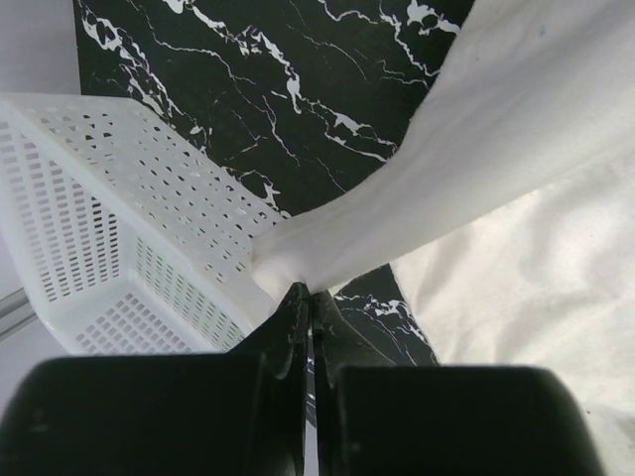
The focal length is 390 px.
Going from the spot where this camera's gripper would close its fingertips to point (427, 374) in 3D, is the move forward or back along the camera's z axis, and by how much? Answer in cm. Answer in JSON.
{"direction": "back", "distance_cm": 11.6}

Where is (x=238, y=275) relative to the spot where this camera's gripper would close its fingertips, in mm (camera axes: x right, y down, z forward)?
(-40, -2, 53)

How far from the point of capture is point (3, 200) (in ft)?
0.997

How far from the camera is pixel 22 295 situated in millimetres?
440

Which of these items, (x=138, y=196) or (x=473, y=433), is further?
(x=138, y=196)

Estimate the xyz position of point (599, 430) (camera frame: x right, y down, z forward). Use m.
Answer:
(0.166, 0.112, 0.226)

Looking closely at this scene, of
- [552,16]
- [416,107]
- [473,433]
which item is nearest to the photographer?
[473,433]

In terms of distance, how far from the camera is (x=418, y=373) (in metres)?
0.033

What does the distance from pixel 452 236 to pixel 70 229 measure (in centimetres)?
35.9

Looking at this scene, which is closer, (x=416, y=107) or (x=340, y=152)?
(x=416, y=107)

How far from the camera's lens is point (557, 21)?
142mm

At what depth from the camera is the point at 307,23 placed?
0.662 ft

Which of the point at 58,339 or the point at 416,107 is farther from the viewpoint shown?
the point at 58,339

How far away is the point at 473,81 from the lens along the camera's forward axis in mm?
160

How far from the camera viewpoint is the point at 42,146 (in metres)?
0.207

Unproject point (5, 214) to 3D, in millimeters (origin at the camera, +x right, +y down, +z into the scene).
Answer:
(-258, -22, 315)

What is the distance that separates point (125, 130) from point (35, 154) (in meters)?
0.101

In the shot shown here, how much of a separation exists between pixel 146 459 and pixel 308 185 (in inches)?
9.33

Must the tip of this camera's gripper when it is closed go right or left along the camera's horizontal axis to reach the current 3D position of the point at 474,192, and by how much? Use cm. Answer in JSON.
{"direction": "right", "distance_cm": 6.4}

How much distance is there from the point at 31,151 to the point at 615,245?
38.3 cm

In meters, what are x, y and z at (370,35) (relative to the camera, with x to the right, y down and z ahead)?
(0.025, -0.101, 0.188)

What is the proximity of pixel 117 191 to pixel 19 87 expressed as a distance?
20.8 cm

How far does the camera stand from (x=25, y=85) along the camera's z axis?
0.313 metres

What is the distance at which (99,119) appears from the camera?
251 mm

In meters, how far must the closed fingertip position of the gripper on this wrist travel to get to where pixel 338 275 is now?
0.011

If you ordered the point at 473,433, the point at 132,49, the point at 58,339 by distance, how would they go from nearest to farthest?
1. the point at 473,433
2. the point at 132,49
3. the point at 58,339

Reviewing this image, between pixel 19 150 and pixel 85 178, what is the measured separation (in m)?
0.138
